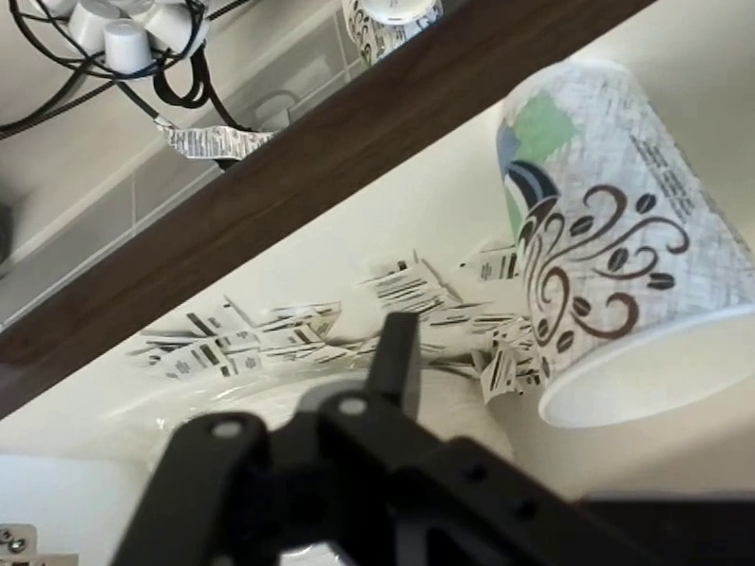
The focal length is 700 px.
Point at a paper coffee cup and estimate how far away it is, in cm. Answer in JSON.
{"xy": [665, 321], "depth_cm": 19.2}
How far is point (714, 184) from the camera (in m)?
0.357
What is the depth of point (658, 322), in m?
0.193
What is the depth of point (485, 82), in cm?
26.9
